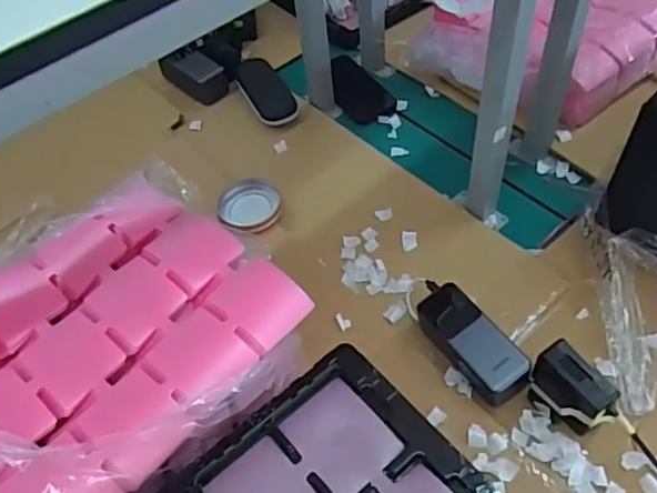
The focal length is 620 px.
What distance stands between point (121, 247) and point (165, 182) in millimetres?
104

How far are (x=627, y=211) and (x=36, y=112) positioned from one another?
0.64 m

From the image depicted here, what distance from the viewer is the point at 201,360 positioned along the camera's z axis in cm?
59.1

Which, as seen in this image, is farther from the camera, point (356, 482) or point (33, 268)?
point (33, 268)

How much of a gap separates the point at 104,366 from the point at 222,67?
61.8 cm

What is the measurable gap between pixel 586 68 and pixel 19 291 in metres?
0.78

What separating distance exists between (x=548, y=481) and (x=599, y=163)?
1.533 feet

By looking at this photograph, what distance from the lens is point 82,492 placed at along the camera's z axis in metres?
0.53

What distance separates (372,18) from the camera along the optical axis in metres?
1.03

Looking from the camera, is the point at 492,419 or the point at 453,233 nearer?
the point at 492,419

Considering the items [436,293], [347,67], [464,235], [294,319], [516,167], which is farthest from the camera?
[347,67]

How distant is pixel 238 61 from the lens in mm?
1062

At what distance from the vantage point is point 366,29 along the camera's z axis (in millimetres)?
1050

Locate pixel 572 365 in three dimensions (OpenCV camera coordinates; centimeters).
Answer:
(24.6, 12.0, 63.0)

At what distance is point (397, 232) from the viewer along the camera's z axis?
2.766 feet

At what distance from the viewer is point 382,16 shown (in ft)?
3.37

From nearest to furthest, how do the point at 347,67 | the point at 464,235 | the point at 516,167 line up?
the point at 464,235, the point at 516,167, the point at 347,67

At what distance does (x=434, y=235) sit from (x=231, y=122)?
1.323 feet

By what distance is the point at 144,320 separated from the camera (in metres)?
0.63

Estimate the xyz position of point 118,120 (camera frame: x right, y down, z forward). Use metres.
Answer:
(-0.352, -0.211, 1.029)

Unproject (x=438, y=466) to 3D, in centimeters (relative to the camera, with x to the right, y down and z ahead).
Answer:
(9.2, 18.4, 51.9)

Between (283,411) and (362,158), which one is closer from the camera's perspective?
(283,411)

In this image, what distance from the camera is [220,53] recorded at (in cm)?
106.5
